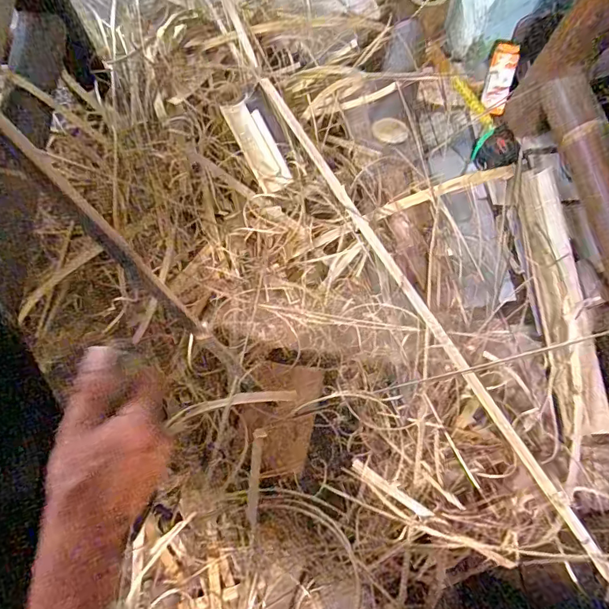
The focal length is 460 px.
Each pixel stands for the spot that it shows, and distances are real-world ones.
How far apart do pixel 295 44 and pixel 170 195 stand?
15.34 inches

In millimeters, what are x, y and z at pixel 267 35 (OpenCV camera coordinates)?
(-68, -492, 833)

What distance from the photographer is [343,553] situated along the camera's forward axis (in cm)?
63.6

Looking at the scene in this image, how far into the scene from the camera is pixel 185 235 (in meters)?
0.763

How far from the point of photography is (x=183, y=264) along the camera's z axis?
0.771 meters

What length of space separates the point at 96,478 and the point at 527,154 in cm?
86.6

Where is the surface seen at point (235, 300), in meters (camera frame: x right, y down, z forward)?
(-0.110, -0.007, 0.723)

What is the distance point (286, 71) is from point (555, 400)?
71.3cm

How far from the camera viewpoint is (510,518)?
615mm

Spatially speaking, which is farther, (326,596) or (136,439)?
(326,596)

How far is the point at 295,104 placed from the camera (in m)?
0.824

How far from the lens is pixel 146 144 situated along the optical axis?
712mm

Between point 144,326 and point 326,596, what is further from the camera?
point 144,326

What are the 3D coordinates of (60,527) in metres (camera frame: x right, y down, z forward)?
(-0.163, 0.150, 0.305)

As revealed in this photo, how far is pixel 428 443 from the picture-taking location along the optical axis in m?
0.631

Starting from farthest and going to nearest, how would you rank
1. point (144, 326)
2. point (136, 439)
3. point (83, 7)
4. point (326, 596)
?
1. point (83, 7)
2. point (144, 326)
3. point (326, 596)
4. point (136, 439)

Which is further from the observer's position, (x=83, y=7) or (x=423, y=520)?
(x=83, y=7)

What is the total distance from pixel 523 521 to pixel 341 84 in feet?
2.407

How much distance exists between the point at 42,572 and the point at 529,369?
0.657 m

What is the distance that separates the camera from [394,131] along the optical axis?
826mm

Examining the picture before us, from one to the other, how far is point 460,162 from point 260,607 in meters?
0.792

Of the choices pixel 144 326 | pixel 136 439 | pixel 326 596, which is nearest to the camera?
pixel 136 439

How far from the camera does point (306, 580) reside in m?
0.652
